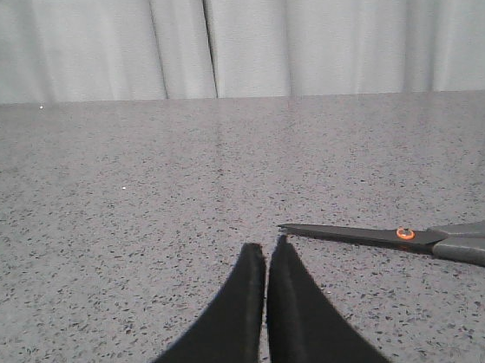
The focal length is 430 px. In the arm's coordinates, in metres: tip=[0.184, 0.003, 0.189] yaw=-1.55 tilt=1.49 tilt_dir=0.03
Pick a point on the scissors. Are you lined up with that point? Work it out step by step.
Scissors: pixel (441, 240)
Going straight down, the gripper lands: below the image
Offset right in the image ≈ 0.108 m
Offset up in the image ≈ 0.127 m
Image right, in the arm's axes = (cos(yaw), sin(yaw)) = (cos(-1.55), sin(-1.55)) = (0.021, -1.000)
Image up, in the arm's axes = (-sin(yaw), cos(yaw)) = (1.000, 0.021)
Move = offset right * image right + offset up * image up = 0.108 * (0.021, -1.000) + 0.127 * (1.000, 0.021) = (0.129, -0.105) m
Goal = tip + move = (0.184, 0.003) + (0.129, -0.105) = (0.313, -0.102) m
Distance to move = sqrt(0.129^2 + (-0.105)^2) = 0.166 m
Lined up (within 0.02 m)? 0.166 >= 0.02, so no
